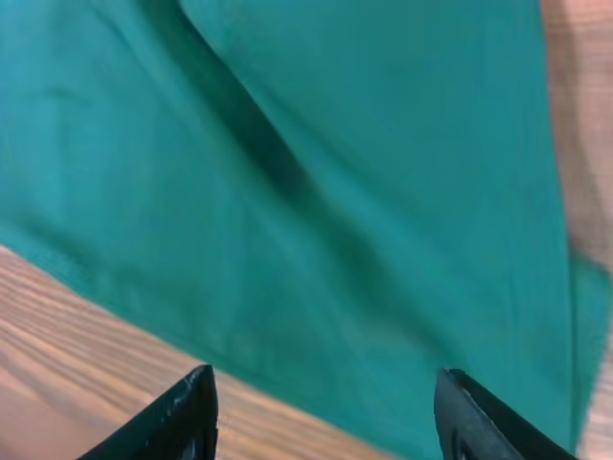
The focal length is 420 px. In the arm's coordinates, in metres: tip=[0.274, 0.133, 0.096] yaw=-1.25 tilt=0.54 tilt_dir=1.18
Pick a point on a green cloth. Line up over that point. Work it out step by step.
Green cloth: at (264, 164)
Spot straight below the gripper: (434, 292)
Gap right in the picture ≈ -0.092 m
Gap up in the picture ≈ 0.060 m
Picture right, in the arm's axes = (cos(yaw), sin(yaw)) = (cos(-1.25), sin(-1.25)) = (0.315, -0.949)
Picture up, in the arm's axes = (-sin(yaw), cos(yaw)) = (0.949, 0.315)
Move = gap right × picture right + gap up × picture up = -0.092 × (0.315, -0.949) + 0.060 × (0.949, 0.315) = (0.028, 0.106) m
New position = tip + move = (0.274, 0.133) + (0.028, 0.106) = (0.302, 0.239) m
Length of the move = √(0.028² + 0.106²) = 0.110 m
Lined up to begin with (within 0.02 m)? 0.110 ≥ 0.02, so no
